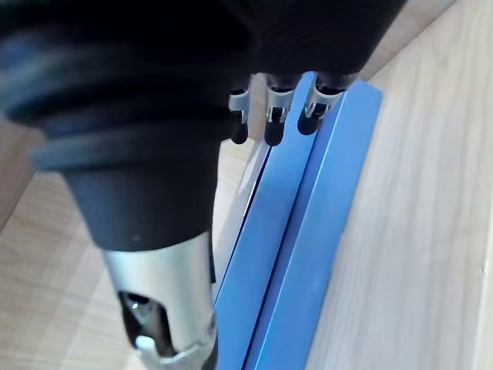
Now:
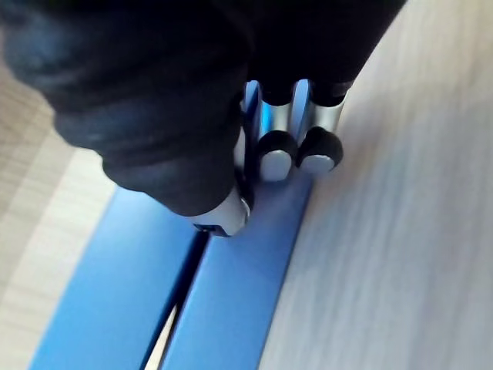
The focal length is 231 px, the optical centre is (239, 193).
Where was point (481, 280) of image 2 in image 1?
[379, 317]
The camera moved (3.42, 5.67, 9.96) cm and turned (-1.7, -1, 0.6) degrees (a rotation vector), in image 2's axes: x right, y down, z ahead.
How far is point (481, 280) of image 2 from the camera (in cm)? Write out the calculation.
In image 1: (379, 317)
Lens distortion: too large to triangulate
Depth ≈ 6.4 cm
